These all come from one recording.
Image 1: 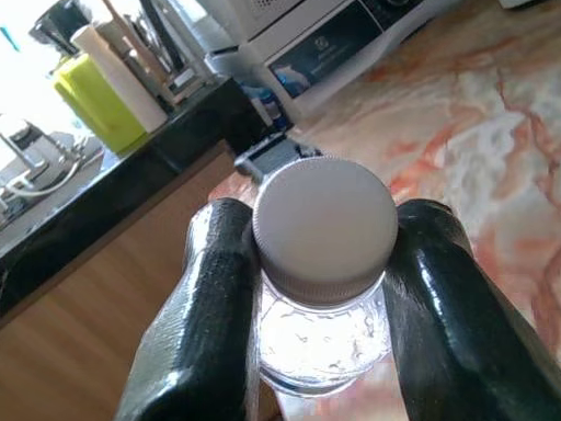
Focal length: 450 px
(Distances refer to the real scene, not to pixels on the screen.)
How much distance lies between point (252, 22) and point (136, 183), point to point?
Straight-line distance, point (252, 22) to point (136, 183): 0.400 meters.

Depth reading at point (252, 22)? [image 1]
The estimated depth of point (252, 22) from the camera is 0.816 meters.

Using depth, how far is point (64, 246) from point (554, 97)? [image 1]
Point (64, 246) and point (554, 97) are 0.893 meters apart.

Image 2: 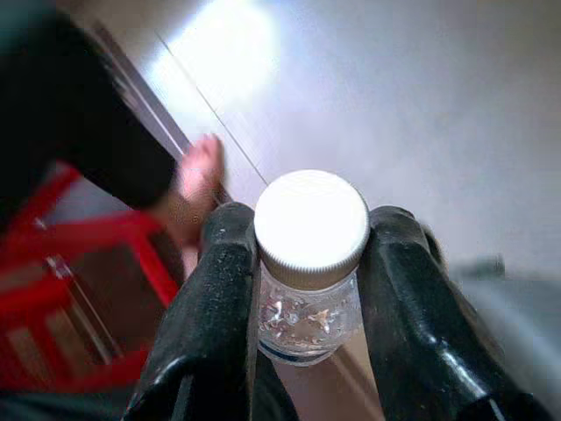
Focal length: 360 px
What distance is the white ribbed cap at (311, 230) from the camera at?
Seen from the camera, the white ribbed cap at (311, 230) lies at a depth of 0.084 meters.

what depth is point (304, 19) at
The depth at point (304, 19) is 0.752 meters.

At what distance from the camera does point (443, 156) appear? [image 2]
Point (443, 156) appears at a camera distance of 0.661 meters.

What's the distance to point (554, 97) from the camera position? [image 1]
The z-distance from the camera to point (554, 97) is 0.396 meters.

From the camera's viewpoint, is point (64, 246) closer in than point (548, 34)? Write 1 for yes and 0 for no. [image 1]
0

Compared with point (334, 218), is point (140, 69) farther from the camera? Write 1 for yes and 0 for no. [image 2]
1

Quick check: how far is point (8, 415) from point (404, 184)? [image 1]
Taking depth into account, point (8, 415) and point (404, 184) are 1.062 meters apart.

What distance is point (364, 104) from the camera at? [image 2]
Point (364, 104) lies at roughly 0.707 meters from the camera.

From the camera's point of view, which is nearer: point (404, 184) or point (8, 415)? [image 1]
Between point (8, 415) and point (404, 184), the nearer to the camera turns out to be point (404, 184).

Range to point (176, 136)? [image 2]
The range from the camera to point (176, 136) is 0.810 meters.

